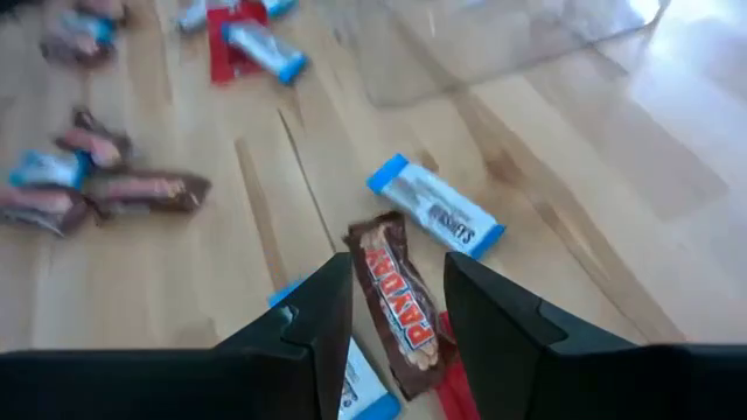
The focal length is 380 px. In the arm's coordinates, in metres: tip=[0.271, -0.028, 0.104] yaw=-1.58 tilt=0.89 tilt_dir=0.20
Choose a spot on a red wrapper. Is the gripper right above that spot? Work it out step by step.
Red wrapper: pixel (453, 391)
Spot straight below the gripper: (440, 337)
Error right in the picture ≈ 0.003 m
Error up in the picture ≈ -0.025 m
Picture right, in the arm's axes = (cos(yaw), sin(yaw)) = (cos(-1.58), sin(-1.58)) = (-0.009, -1.000)
Picture up, in the arm's axes = (-sin(yaw), cos(yaw)) = (1.000, -0.009)
Move = error right × picture right + error up × picture up = 0.003 × (-0.009, -1.000) + (-0.025) × (1.000, -0.009) = (-0.025, -0.003) m
Target = tip + move = (0.271, -0.028) + (-0.025, -0.003) = (0.246, -0.031) m
Distance to move = √((-0.025)² + (-0.003)²) = 0.025 m
Lined up (within 0.02 m)? 0.025 ≥ 0.02, so no
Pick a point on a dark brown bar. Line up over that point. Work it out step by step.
Dark brown bar: pixel (397, 296)
Spot straight below the gripper: (440, 337)
Error right in the picture ≈ -0.022 m
Error up in the picture ≈ 0.022 m
Picture right, in the arm's axes = (cos(yaw), sin(yaw)) = (cos(-1.58), sin(-1.58)) = (-0.009, -1.000)
Picture up, in the arm's axes = (-sin(yaw), cos(yaw)) = (1.000, -0.009)
Move = error right × picture right + error up × picture up = -0.022 × (-0.009, -1.000) + 0.022 × (1.000, -0.009) = (0.022, 0.022) m
Target = tip + move = (0.271, -0.028) + (0.022, 0.022) = (0.293, -0.006) m
Distance to move = √(0.022² + 0.022²) = 0.031 m
Lined up to begin with (within 0.02 m)? 0.031 ≥ 0.02, so no
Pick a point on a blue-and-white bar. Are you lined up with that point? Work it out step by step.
Blue-and-white bar: pixel (435, 207)
Spot straight below the gripper: (440, 337)
Error right in the picture ≈ 0.003 m
Error up in the picture ≈ 0.075 m
Picture right, in the arm's axes = (cos(yaw), sin(yaw)) = (cos(-1.58), sin(-1.58)) = (-0.009, -1.000)
Picture up, in the arm's axes = (-sin(yaw), cos(yaw)) = (1.000, -0.009)
Move = error right × picture right + error up × picture up = 0.003 × (-0.009, -1.000) + 0.075 × (1.000, -0.009) = (0.075, -0.004) m
Target = tip + move = (0.271, -0.028) + (0.075, -0.004) = (0.346, -0.032) m
Distance to move = √(0.075² + (-0.004)²) = 0.075 m
Lined up (within 0.02 m)? 0.075 ≥ 0.02, so no
